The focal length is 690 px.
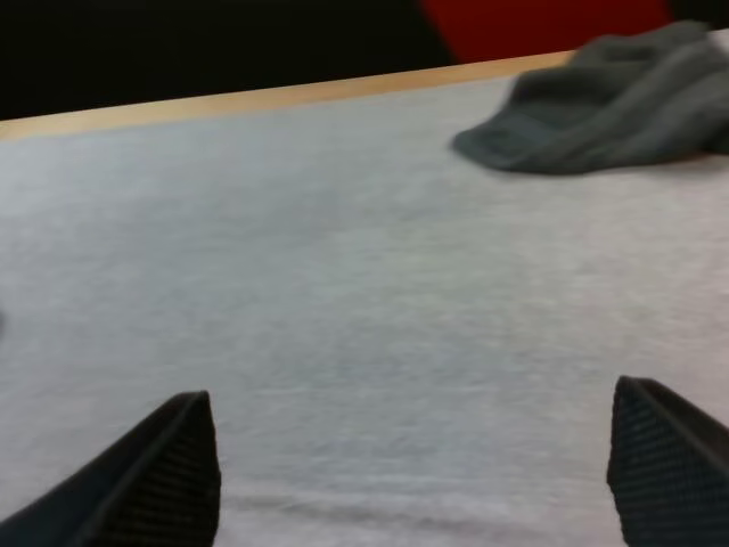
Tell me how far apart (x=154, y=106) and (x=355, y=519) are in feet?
2.00

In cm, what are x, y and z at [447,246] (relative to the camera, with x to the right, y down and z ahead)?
(6.1, -3.1, 56.7)

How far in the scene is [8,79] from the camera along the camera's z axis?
1.30m

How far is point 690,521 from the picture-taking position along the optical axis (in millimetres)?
88

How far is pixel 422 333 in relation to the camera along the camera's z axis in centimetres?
51.3

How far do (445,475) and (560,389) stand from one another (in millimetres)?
95

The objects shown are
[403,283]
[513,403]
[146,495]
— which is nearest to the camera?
[146,495]

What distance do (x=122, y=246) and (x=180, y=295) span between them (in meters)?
0.11

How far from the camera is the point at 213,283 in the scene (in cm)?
60.7

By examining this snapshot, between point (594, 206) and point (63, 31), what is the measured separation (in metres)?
1.03

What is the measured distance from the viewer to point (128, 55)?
122.1cm

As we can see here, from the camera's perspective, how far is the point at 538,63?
28.25 inches

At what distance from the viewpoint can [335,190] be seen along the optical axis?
65.4cm

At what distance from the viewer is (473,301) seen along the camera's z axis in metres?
0.52

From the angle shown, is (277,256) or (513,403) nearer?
(513,403)

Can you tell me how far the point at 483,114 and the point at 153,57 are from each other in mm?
765

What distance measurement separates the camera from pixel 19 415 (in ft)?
1.83

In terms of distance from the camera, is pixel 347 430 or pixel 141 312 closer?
pixel 347 430

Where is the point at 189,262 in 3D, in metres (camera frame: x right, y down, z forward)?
(-0.167, -0.020, 0.635)

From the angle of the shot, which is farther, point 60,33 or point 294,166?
point 60,33

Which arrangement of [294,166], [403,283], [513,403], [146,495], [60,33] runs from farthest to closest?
[60,33]
[294,166]
[403,283]
[513,403]
[146,495]

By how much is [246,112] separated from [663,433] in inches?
29.53

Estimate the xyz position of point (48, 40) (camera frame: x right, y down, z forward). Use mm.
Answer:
(-568, -428, 1224)
